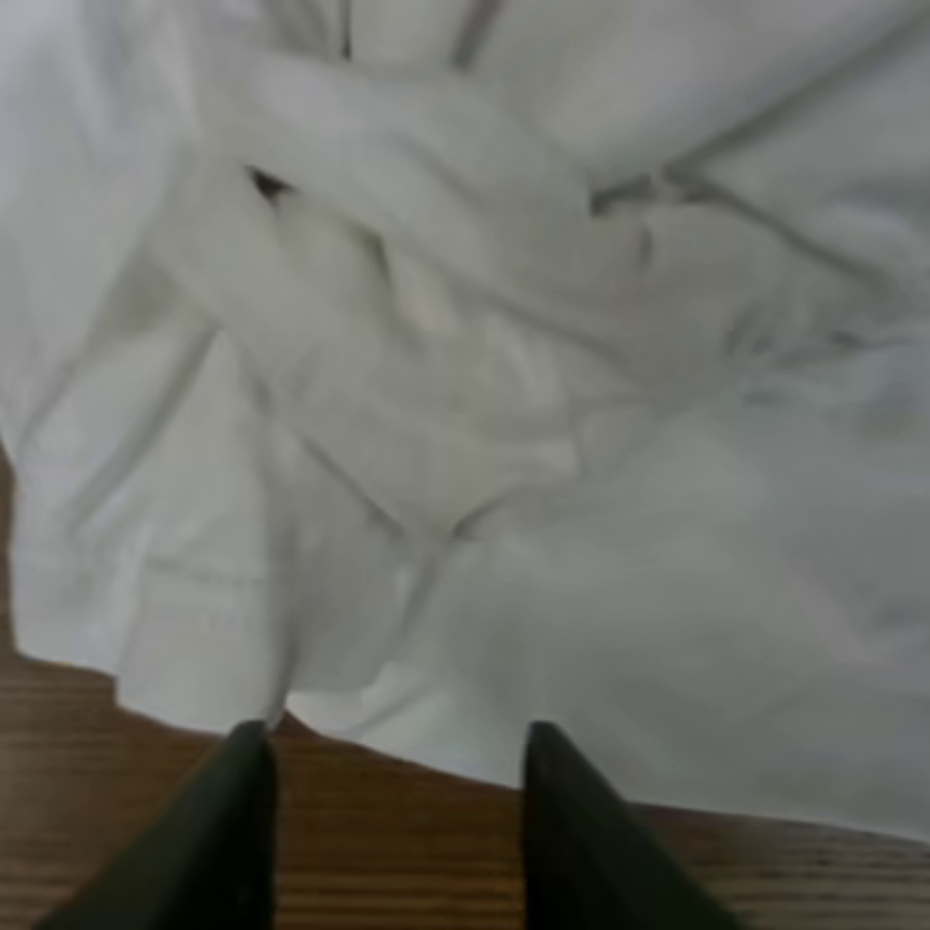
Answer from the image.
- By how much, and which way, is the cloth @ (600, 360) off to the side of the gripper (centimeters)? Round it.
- right by 4 centimeters
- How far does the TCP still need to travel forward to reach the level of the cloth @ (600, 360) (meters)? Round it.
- around 0.08 meters
